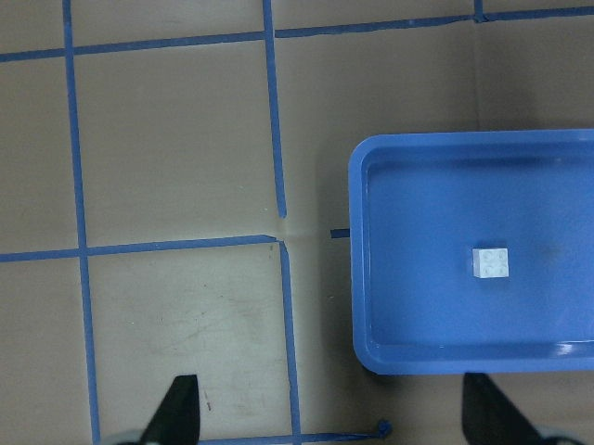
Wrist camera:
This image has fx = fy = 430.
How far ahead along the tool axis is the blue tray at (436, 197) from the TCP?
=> 35.2 centimeters
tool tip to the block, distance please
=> 37.9 centimeters
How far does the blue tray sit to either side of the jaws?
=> right by 14.5 centimeters
